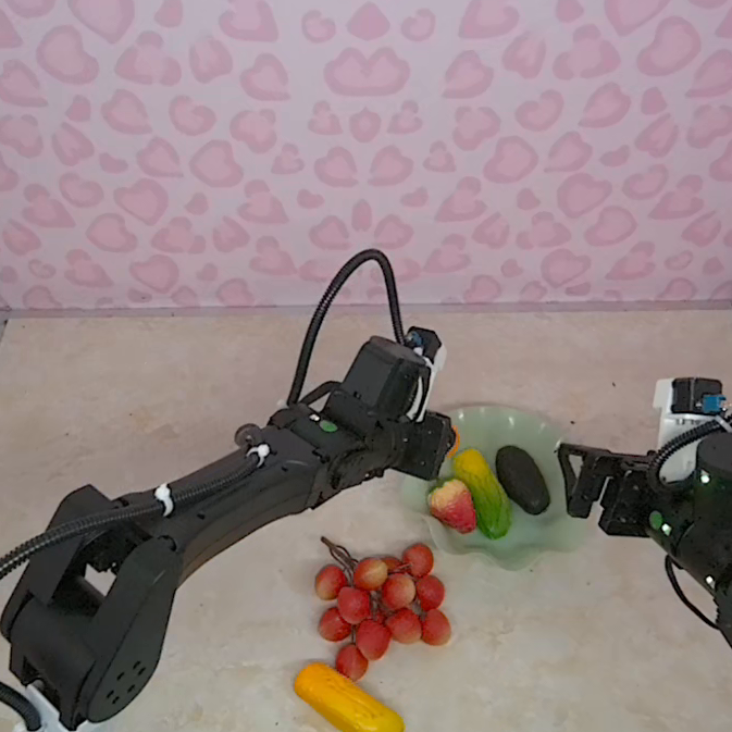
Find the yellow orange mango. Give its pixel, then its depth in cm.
(347, 703), 82.9 cm
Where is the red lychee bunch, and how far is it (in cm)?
(373, 604), 89.6 cm
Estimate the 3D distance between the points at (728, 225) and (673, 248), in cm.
7.7
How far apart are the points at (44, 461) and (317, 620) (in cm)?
42.7
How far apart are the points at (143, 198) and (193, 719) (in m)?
0.670
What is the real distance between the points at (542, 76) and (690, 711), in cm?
74.1
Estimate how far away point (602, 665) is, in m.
0.897
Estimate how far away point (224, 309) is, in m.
1.259
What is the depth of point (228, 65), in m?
0.979
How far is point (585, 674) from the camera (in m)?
0.887
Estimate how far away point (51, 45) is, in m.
0.952
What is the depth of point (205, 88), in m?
1.002
